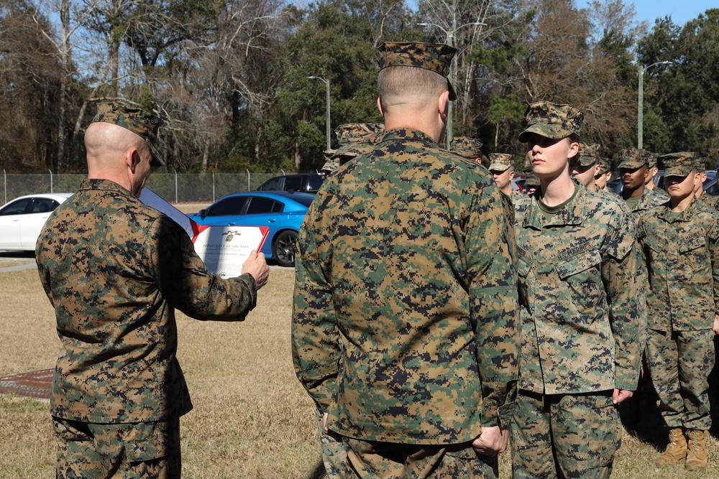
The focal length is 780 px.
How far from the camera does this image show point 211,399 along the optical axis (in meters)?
7.12

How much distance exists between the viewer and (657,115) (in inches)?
2264

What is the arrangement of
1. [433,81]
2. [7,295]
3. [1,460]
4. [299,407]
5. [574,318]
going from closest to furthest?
[433,81], [574,318], [1,460], [299,407], [7,295]

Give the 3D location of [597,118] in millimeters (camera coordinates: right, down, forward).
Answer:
(15117, -7707, 49375)

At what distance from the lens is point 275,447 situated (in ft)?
19.4

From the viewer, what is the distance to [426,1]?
174 feet

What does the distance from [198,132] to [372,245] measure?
138 ft

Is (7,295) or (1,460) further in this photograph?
(7,295)

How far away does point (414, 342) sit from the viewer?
2.54 meters

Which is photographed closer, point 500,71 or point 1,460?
point 1,460

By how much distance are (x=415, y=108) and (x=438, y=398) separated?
988 millimetres

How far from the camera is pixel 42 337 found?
9.87 metres

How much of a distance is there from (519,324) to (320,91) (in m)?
49.7

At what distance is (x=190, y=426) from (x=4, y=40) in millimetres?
38452

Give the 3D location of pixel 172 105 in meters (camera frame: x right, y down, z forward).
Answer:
(-10.32, -7.44, 43.06)

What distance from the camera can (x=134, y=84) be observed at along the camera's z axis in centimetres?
4209

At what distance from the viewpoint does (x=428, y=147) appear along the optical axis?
2.66 metres

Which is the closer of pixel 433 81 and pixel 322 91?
pixel 433 81

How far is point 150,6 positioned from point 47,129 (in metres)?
9.06

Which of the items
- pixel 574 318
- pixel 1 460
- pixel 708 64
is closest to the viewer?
pixel 574 318

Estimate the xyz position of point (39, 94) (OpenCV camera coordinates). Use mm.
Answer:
(-17616, -7987, 42812)

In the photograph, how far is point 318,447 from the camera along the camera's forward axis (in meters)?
5.92

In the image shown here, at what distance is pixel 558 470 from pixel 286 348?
5.66 meters
